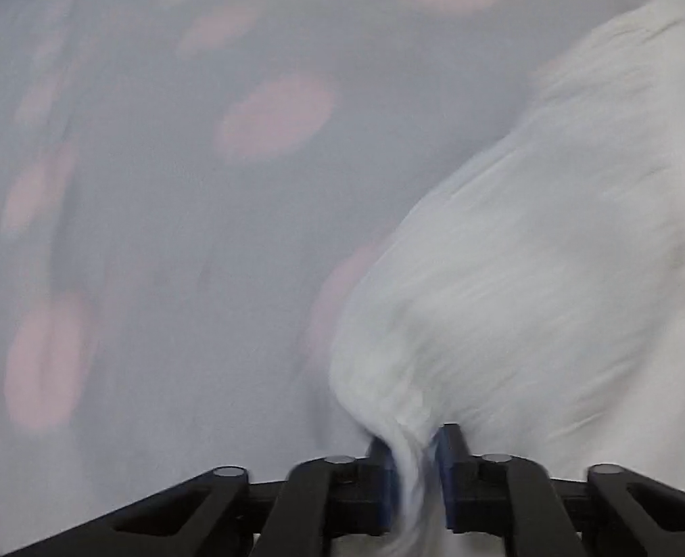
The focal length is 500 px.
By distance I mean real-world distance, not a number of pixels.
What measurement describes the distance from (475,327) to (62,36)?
63.3 centimetres

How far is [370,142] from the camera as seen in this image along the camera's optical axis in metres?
0.267

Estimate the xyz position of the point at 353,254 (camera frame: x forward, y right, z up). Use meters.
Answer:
(0.228, 0.005, 0.011)

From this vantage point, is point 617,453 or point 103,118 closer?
point 617,453

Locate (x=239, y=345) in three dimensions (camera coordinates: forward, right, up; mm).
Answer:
(215, -45, -28)

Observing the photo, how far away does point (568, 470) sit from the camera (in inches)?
5.48

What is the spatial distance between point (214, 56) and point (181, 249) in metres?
0.192

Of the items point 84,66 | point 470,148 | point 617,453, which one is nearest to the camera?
point 617,453

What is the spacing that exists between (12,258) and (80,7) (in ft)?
1.549

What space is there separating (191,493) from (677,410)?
6.15 inches

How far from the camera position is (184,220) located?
266mm

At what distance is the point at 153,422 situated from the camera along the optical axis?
20.6 cm

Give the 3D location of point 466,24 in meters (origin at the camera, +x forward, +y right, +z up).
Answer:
(0.319, 0.081, 0.182)

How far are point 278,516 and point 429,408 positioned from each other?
84mm

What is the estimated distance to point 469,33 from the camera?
31.2cm

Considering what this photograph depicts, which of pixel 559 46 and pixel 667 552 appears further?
pixel 559 46

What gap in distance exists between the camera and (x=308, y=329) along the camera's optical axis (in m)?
0.211

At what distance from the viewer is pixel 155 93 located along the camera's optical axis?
0.354m

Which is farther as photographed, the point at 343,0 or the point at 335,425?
the point at 343,0

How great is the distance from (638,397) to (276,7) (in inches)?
15.73

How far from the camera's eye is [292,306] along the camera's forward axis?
0.721ft

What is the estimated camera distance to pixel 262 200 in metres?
0.259

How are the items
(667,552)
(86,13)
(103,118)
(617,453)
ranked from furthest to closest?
1. (86,13)
2. (103,118)
3. (617,453)
4. (667,552)
